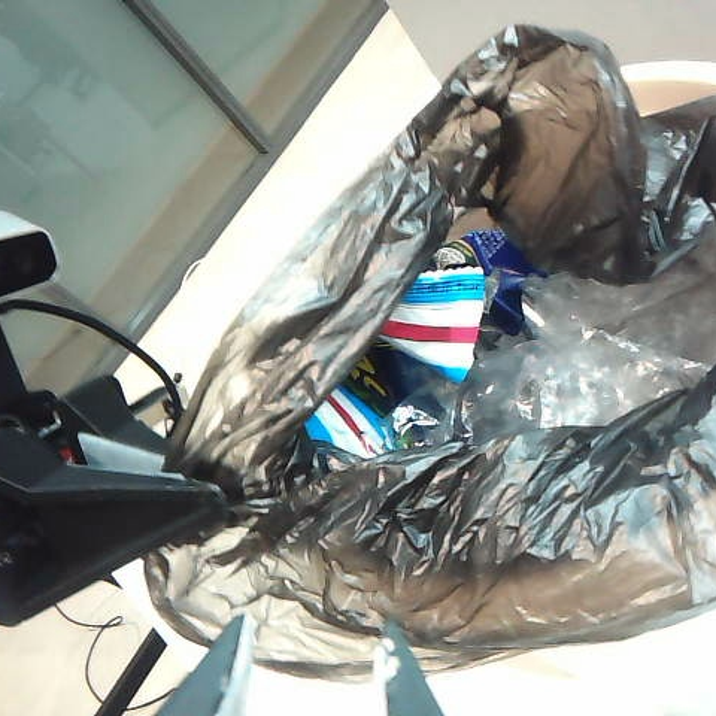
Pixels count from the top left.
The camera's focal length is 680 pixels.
from the fingertips, is the black garbage bag at (516, 537) under 2 inches away
True or false?
False
